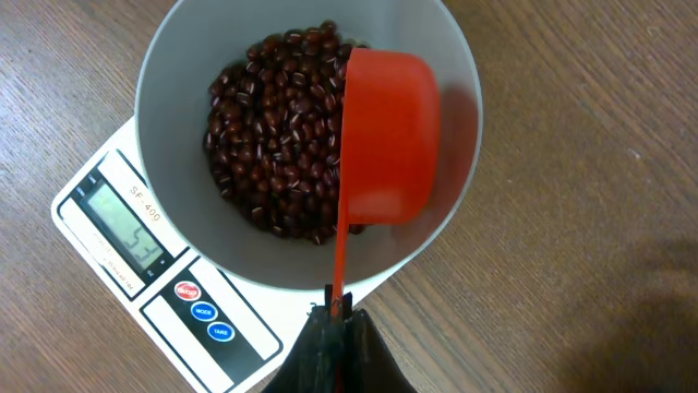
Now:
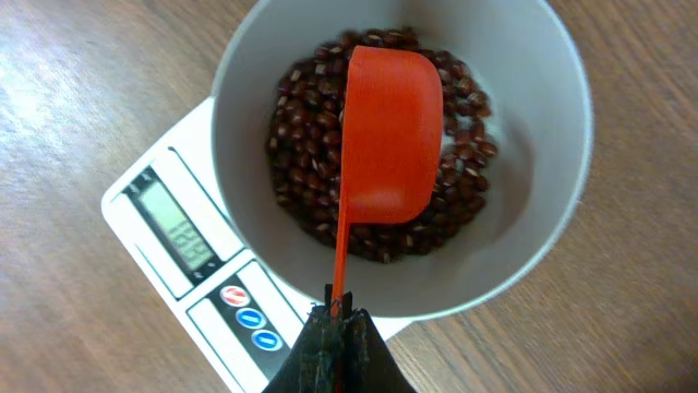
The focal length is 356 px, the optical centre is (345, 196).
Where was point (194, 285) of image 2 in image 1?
[147, 283]
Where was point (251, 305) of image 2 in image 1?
[203, 298]
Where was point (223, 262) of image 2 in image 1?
[174, 259]
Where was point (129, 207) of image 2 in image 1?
[77, 211]
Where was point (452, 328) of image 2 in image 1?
[401, 308]
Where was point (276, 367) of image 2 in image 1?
[231, 357]
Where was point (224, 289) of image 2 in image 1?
[176, 285]
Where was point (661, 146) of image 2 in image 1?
[578, 126]
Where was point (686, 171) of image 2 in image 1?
[601, 148]
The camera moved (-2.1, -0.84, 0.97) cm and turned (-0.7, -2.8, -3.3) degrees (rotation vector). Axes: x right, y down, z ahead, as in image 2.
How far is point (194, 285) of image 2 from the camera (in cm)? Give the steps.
Match in image 1: (147, 283)
Lens distortion: small
With the camera's turn undone = (147, 283) rotated by (0.7, 2.8, 3.3) degrees = (165, 266)
Disparity in x = 165 - 194 = -29 px
Pixels from centre = 165 - 345 = -180 px
Depth = (focal length * move right - pixels from centre * move ahead) / disparity = (356 * (-2.1) - (-180) * 0.97) / (-29) = (-747.6 - (-174.6)) / (-29) = -573 / (-29) = 19.8 cm
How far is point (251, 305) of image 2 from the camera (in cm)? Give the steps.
Match in image 1: (203, 298)
Lens distortion: small
With the camera's turn undone = (203, 298) rotated by (0.7, 2.8, 3.3) degrees = (218, 284)
Disparity in x = 218 - 251 = -33 px
Pixels from centre = 218 - 345 = -127 px
Depth = (focal length * move right - pixels from centre * move ahead) / disparity = (356 * (-2.1) - (-127) * 0.97) / (-33) = (-747.6 - (-123.19)) / (-33) = -624.41 / (-33) = 18.9 cm
